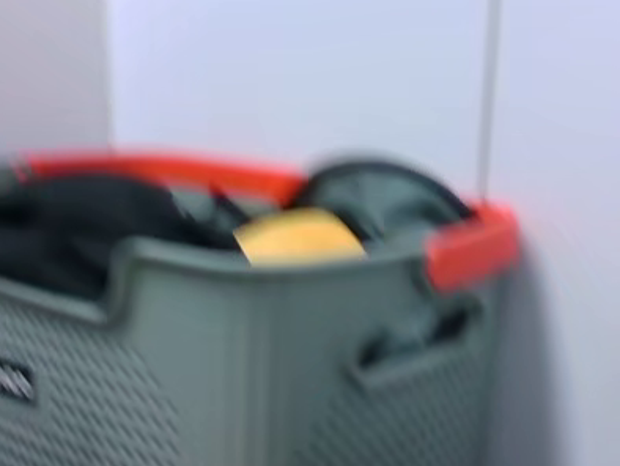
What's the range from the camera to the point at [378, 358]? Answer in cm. About 46.4 centimeters
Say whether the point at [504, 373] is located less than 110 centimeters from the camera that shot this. Yep
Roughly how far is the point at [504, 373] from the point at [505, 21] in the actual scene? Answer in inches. About 7.8 inches
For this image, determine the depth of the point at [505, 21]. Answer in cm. About 53.1 centimeters
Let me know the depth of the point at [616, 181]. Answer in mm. About 490 millimeters
